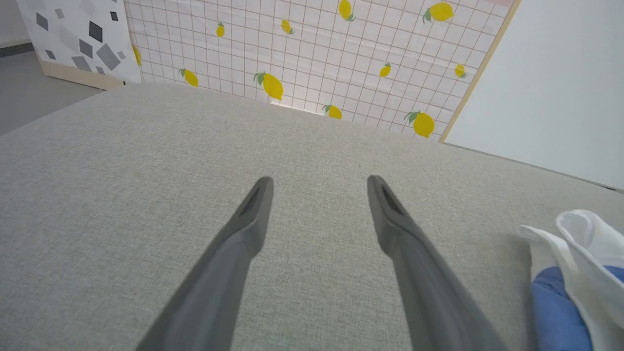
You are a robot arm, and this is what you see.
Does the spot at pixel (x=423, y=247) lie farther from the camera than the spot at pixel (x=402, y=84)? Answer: no
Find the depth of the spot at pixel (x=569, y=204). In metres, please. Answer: approx. 0.334 meters
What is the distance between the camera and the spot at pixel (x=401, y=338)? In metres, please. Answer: approx. 0.163 meters
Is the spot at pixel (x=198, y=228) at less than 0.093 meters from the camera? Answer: no
